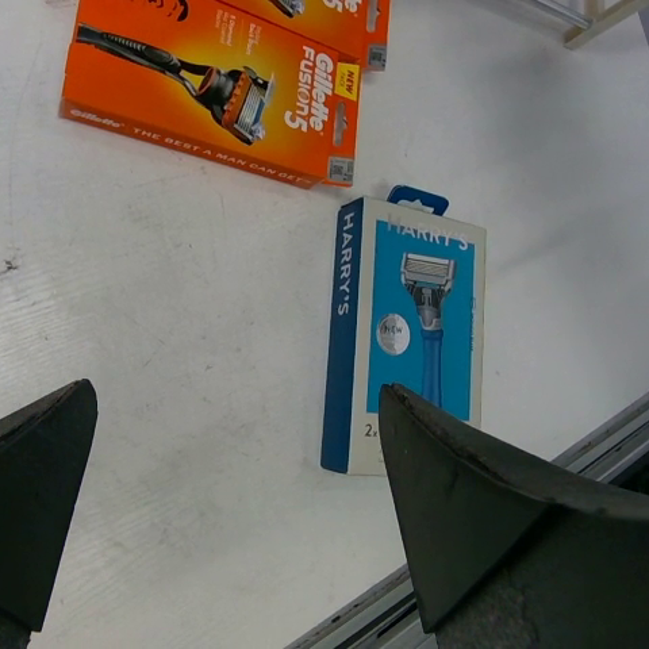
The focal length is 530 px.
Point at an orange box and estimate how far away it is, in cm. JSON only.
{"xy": [203, 80], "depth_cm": 33.3}
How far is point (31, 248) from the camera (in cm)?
30.7
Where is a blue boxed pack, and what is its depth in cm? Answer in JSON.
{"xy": [409, 296], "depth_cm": 37.0}
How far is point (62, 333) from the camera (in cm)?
30.9
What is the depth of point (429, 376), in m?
0.37
